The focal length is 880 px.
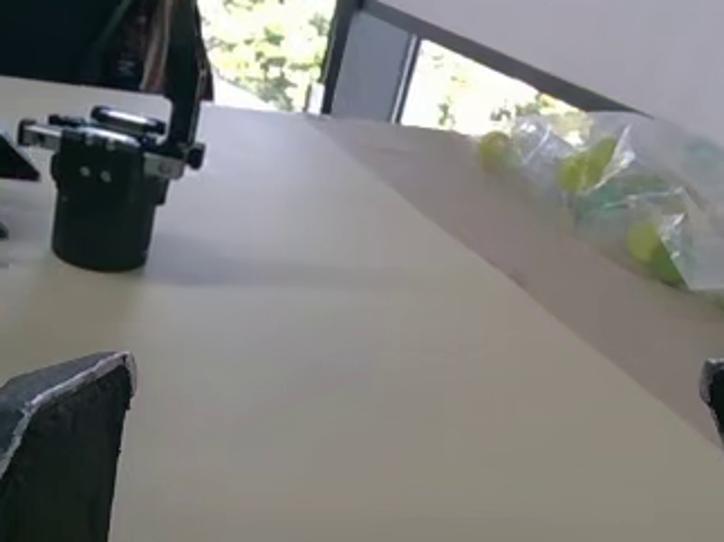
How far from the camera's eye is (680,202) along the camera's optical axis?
54.5 centimetres

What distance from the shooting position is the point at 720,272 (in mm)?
529

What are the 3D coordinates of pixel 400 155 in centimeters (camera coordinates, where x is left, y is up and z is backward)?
(-3.1, 9.1, -70.0)

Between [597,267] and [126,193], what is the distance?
1.003 ft

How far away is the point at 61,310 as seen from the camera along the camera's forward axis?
14.14 inches

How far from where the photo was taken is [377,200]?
583mm

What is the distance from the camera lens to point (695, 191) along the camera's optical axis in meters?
0.564

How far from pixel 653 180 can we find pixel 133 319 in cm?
36.2

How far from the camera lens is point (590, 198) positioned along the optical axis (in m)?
0.597

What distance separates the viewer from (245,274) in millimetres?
426

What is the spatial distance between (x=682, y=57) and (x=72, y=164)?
2.288 ft

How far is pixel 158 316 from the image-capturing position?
1.210ft

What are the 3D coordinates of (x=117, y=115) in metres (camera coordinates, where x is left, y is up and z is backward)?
(0.111, 0.071, -0.403)

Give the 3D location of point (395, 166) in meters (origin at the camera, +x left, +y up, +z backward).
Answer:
(-0.027, 0.079, -0.672)

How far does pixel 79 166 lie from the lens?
389 millimetres
